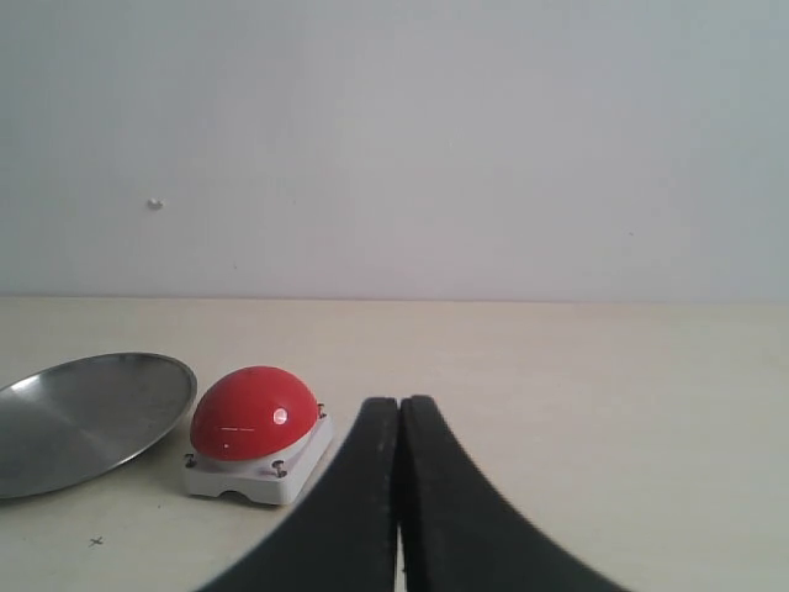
1. The red button located at column 254, row 417 — how wide is it in reality?
Approx. 10.2 cm.
